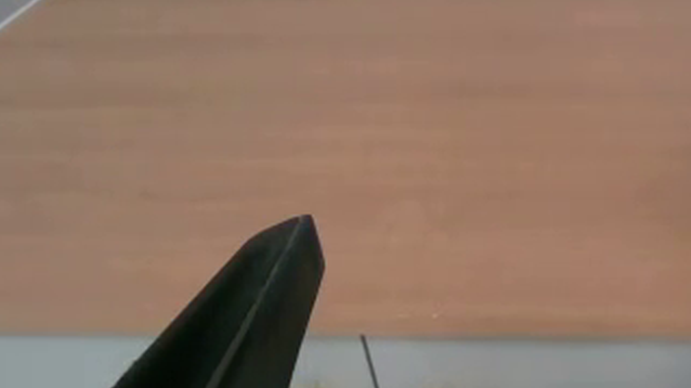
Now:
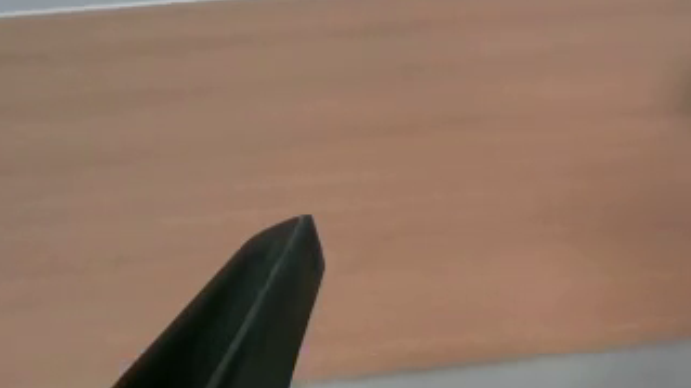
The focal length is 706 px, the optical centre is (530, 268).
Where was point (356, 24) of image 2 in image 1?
out of view
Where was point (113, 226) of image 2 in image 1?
[206, 163]
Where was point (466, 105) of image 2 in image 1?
[569, 73]
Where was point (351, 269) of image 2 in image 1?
[435, 228]
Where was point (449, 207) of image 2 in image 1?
[542, 174]
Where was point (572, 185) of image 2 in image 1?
[675, 164]
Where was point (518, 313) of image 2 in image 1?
[605, 291]
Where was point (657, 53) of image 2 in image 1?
out of view
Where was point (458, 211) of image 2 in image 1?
[550, 179]
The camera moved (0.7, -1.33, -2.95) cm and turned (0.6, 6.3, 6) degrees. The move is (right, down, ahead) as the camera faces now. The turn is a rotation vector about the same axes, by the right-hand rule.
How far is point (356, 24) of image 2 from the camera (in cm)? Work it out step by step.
In image 1: out of view, so can't triangulate
Estimated depth ≈ 77.6 cm
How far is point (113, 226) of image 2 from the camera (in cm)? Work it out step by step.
In image 1: (206, 163)
Lens distortion: small
With the camera's turn undone = (206, 163) rotated by (-0.6, -6.3, -6) degrees = (98, 205)
Shift in y = 205 - 226 = -21 px
Pixels from centre = 205 - 268 = -63 px
Depth = (focal length × move down - pixels from centre × move ahead) / shift = (706 × (-1.33) - (-63) × (-2.95)) / (-21) = (-938.98 - 185.85) / (-21) = -1124.83 / (-21) = 53.6 cm
